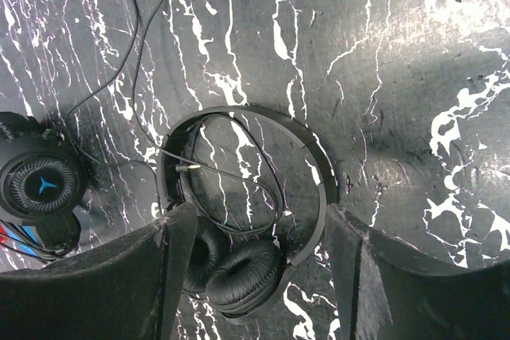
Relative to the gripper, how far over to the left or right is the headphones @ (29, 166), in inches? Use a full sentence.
Laterally, the headphones @ (29, 166) lies away from the gripper tips by 9.5 in to the left.
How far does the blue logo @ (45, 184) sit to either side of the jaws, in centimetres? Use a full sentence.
The arm's lateral step to align the jaws with the blue logo @ (45, 184) is 23.7 cm to the left.
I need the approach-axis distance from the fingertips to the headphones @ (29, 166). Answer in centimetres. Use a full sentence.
The remaining forward travel before the fingers are even with the headphones @ (29, 166) is 12.7 cm.
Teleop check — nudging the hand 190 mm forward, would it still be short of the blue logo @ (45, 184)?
nope
